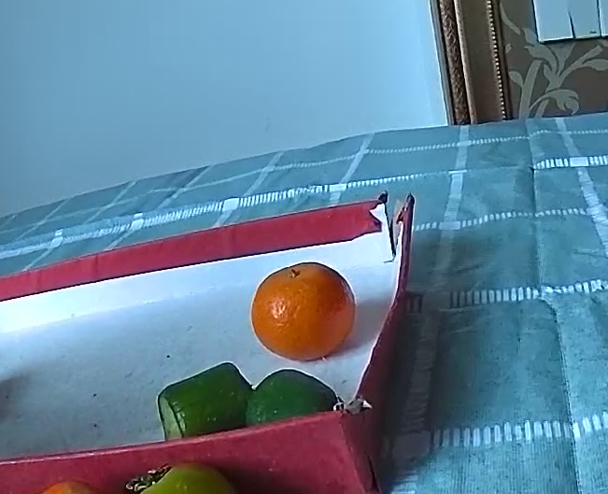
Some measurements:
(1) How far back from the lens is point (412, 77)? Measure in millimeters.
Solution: Somewhere near 939 millimeters.
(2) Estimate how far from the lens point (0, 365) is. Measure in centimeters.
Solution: 37.7 centimeters, roughly.
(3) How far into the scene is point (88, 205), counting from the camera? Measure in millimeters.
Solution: The depth is 727 millimeters.
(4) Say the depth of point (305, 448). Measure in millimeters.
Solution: About 199 millimeters.
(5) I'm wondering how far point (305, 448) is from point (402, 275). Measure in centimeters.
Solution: Roughly 10.0 centimeters in a straight line.
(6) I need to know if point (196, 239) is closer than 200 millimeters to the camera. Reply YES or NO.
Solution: NO
